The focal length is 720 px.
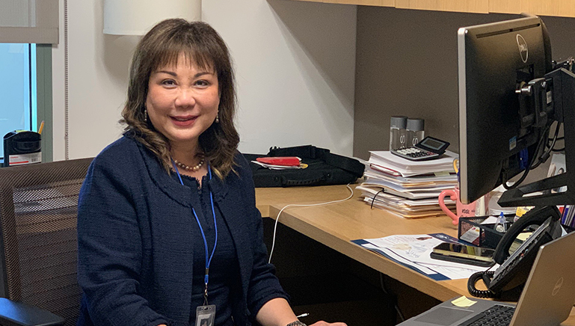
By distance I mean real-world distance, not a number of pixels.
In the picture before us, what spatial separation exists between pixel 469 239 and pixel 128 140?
2.96 feet

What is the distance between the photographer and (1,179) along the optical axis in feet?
5.39

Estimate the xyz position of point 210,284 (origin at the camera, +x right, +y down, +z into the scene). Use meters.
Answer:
(-0.18, 0.28, 1.66)

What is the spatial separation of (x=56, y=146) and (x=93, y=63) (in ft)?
1.13

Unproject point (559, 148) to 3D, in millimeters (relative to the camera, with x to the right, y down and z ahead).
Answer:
(778, -42, 2045)

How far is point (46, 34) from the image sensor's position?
262 cm

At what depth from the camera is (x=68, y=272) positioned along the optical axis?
173 centimetres

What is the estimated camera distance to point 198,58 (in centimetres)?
164

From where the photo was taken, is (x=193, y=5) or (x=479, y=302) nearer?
(x=479, y=302)

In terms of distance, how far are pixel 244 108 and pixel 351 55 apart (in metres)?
0.55

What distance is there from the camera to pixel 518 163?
145cm

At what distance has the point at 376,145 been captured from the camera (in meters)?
3.05

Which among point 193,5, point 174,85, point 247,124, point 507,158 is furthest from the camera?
point 247,124

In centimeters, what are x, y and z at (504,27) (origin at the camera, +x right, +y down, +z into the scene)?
(40, -25, 133)

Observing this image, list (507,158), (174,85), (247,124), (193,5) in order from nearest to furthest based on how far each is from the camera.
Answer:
(507,158)
(174,85)
(193,5)
(247,124)

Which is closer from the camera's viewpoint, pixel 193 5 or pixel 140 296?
pixel 140 296

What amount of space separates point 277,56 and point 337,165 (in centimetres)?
59

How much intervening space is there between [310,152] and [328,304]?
1.99 ft

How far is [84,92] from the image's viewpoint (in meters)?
2.70

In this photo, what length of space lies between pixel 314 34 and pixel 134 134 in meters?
1.58

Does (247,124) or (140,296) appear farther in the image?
(247,124)

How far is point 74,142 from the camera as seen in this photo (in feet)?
8.90

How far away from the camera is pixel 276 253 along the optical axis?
3124 mm
